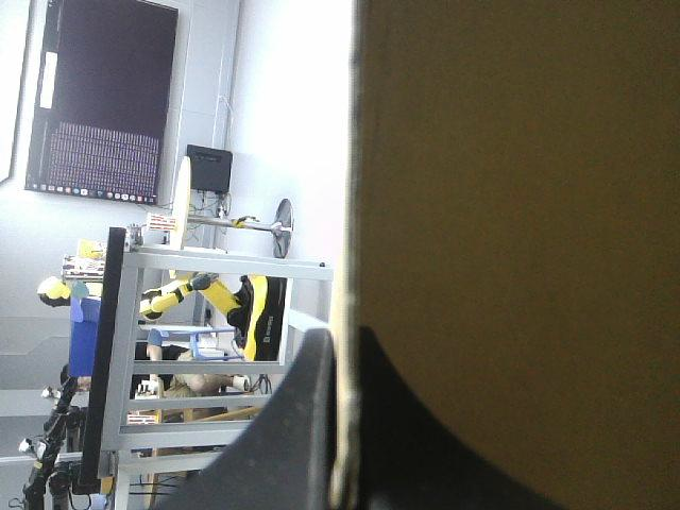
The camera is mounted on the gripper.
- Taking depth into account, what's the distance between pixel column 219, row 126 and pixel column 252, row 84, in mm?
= 640
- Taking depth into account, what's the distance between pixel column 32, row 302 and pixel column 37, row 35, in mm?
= 2454
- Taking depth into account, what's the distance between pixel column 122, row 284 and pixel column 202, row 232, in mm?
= 3864
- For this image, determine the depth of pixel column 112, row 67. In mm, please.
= 5088
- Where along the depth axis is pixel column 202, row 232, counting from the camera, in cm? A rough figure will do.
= 548
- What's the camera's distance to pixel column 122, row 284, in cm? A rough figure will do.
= 169
